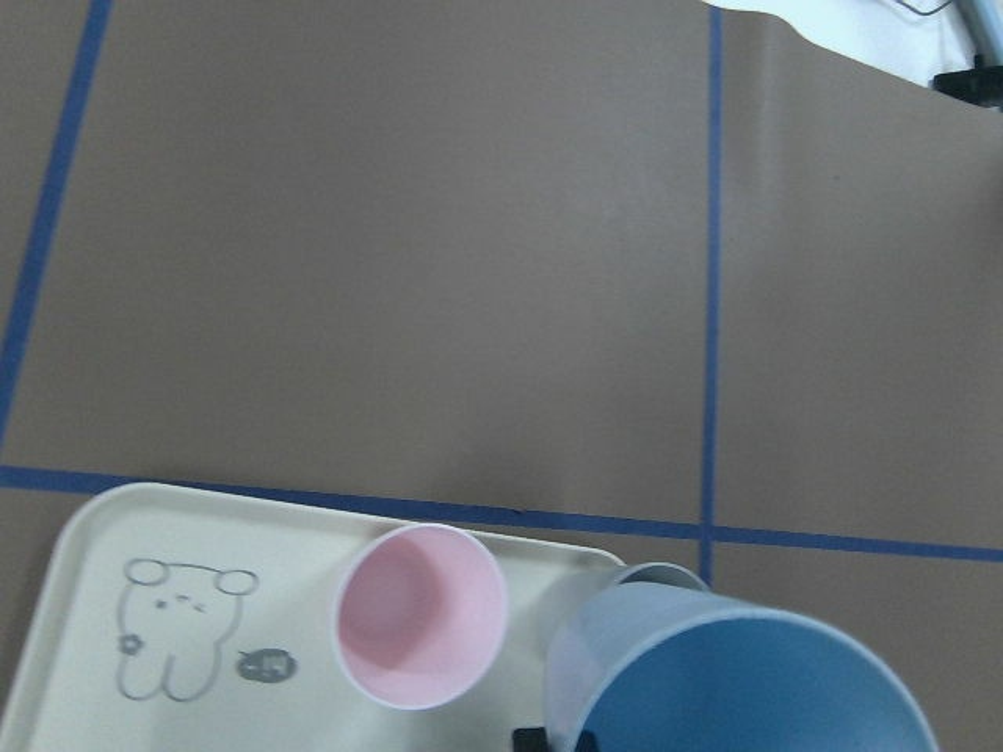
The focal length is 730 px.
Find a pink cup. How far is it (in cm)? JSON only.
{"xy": [423, 596], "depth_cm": 40.1}
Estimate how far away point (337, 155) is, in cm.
42.2
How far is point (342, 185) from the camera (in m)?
0.421
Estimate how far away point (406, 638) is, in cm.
39.1
